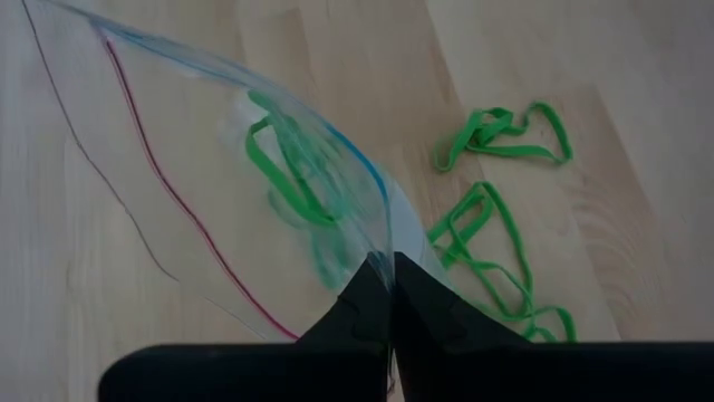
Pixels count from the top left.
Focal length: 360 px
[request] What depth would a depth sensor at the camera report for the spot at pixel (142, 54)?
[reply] 251 mm.
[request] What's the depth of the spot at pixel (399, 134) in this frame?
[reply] 225 mm.
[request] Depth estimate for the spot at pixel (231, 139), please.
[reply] 232 mm.
